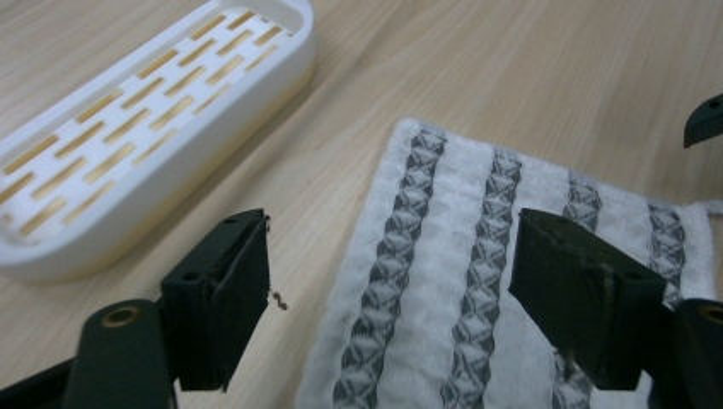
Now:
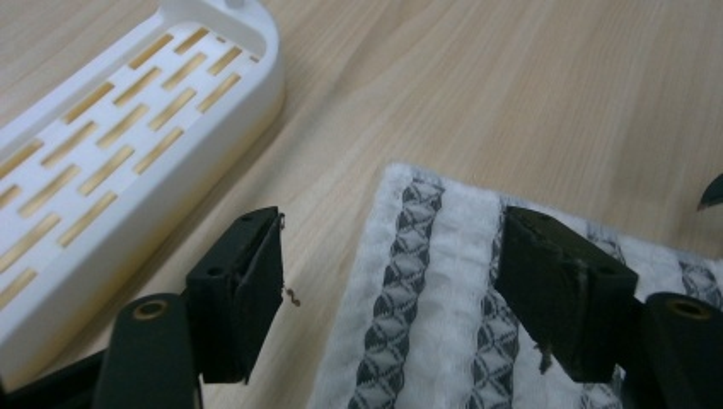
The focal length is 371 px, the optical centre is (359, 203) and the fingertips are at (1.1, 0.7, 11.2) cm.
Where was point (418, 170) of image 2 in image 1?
[425, 124]
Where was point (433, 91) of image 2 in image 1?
[441, 67]
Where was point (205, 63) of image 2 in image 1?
[252, 37]
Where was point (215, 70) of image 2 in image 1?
[260, 42]
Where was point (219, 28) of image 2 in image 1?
[263, 10]
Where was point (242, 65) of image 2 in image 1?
[281, 39]
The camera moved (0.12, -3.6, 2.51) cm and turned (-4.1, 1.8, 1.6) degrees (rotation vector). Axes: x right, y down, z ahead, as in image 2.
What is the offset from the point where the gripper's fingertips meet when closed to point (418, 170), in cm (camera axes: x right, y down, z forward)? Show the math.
Same point in image 1: (425, 124)
Lens distortion: small
With the camera's turn undone = (425, 124) rotated by (4.1, -1.8, -1.6) degrees = (411, 95)
Disparity in y = 95 - 170 = -75 px
Pixels from centre = 95 - 203 = -108 px
Depth = (focal length × move down - pixels from centre × move ahead) / disparity = (371 × (-3.6) - (-108) × 2.51) / (-75) = (-1335.6 - (-271.08)) / (-75) = -1064.52 / (-75) = 14.2 cm
Right of the camera = (x - centre x) × depth / focal length = (418 - 359) × 14.2 / 371 = 2.3 cm
Down from the camera = (y - centre y) × depth / focal length = (170 - 203) × 14.2 / 371 = -1.3 cm
Offset = (right, down, depth) - fingertips = (2.3, -1.3, 14.2) - (1.1, 0.7, 11.2) = (1.2, -2.0, 3.0) cm
Would the fingertips close on that exact spot? no
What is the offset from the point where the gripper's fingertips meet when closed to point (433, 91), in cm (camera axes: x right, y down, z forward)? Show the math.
Same point in image 1: (441, 67)
Lens distortion: small
With the camera's turn undone = (441, 67) rotated by (4.1, -1.8, -1.6) degrees = (427, 35)
Disparity in y = 35 - 91 = -56 px
Pixels from centre = 35 - 203 = -168 px
Depth = (focal length × move down - pixels from centre × move ahead) / disparity = (371 × (-3.6) - (-168) × 2.51) / (-56) = (-1335.6 - (-421.68)) / (-56) = -913.92 / (-56) = 16.3 cm
Right of the camera = (x - centre x) × depth / focal length = (433 - 359) × 16.3 / 371 = 3.3 cm
Down from the camera = (y - centre y) × depth / focal length = (91 - 203) × 16.3 / 371 = -4.9 cm
Offset = (right, down, depth) - fingertips = (3.3, -4.9, 16.3) - (1.1, 0.7, 11.2) = (2.2, -5.6, 5.1) cm
Would the fingertips close on that exact spot? no
